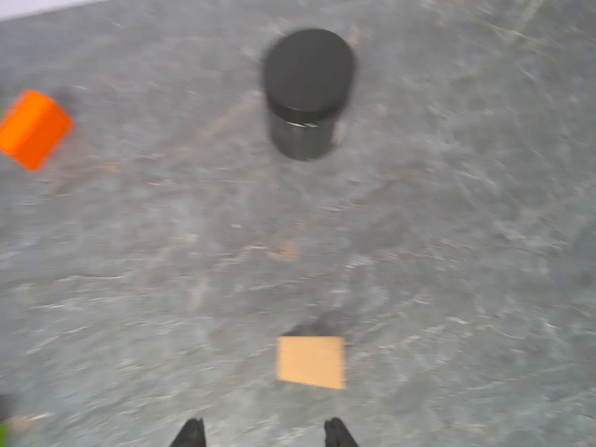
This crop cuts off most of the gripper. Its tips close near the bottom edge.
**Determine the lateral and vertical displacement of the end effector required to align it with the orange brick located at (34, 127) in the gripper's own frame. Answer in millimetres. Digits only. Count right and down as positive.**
(-211, -67)

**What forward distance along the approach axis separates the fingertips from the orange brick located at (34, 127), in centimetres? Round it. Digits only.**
24

